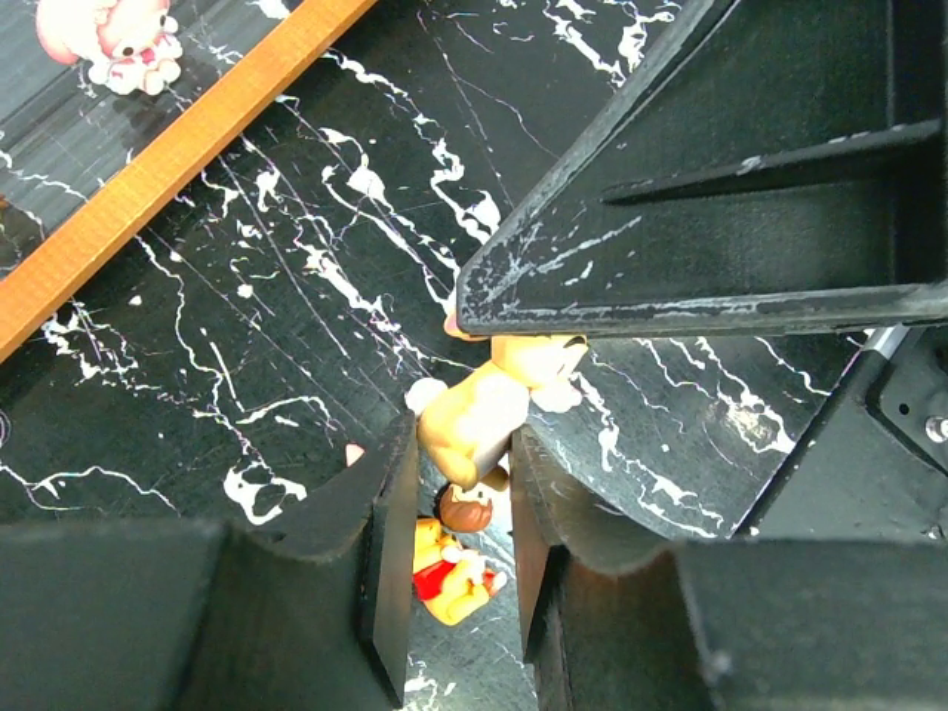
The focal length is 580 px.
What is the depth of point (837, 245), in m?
0.090
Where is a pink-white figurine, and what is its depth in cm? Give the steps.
Location: (126, 37)
Endpoints: (43, 48), (181, 48)
Apparent size = 181 - 43 = 138 px
Real size ~ 5.6 cm
Depth = focal length * real size / apparent size = 580 * 5.6 / 138 = 23.5 cm
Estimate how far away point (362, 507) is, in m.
0.087
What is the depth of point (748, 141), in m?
0.094
